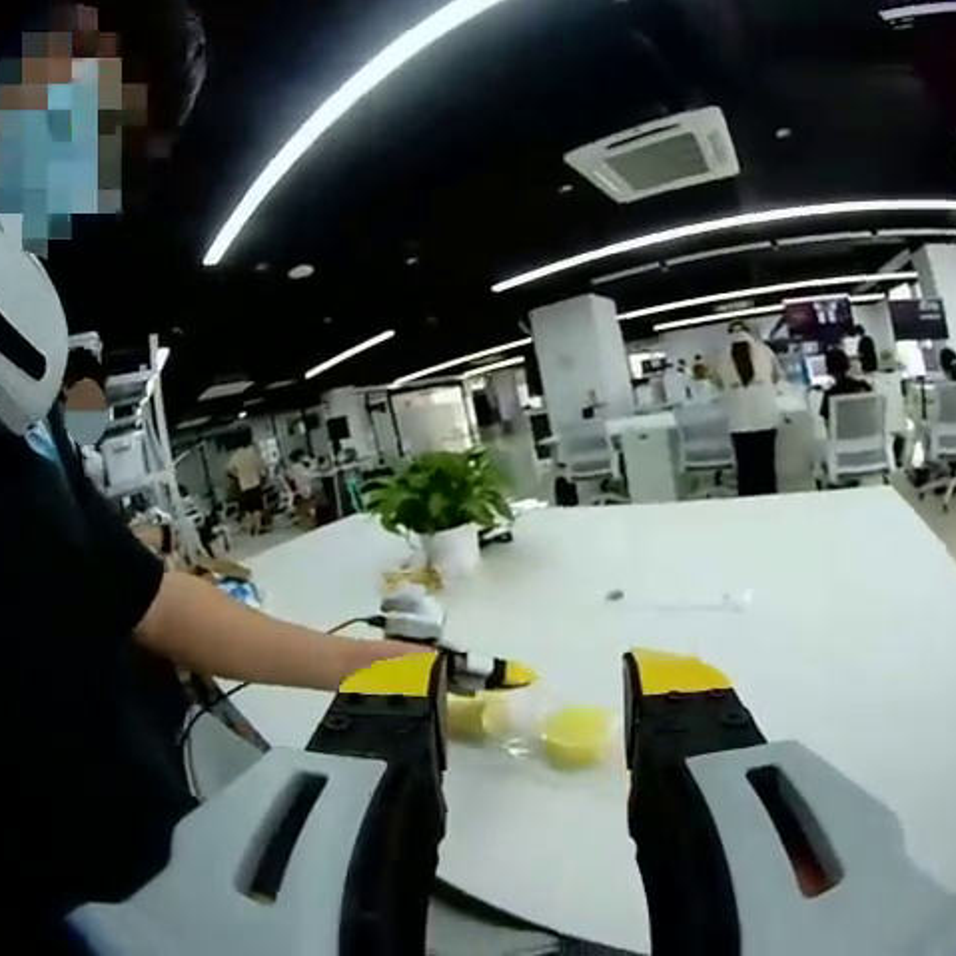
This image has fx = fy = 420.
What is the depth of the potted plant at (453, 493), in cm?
103.4
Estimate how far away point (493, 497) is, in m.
1.047
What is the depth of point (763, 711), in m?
0.383
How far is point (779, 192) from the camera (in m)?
2.626
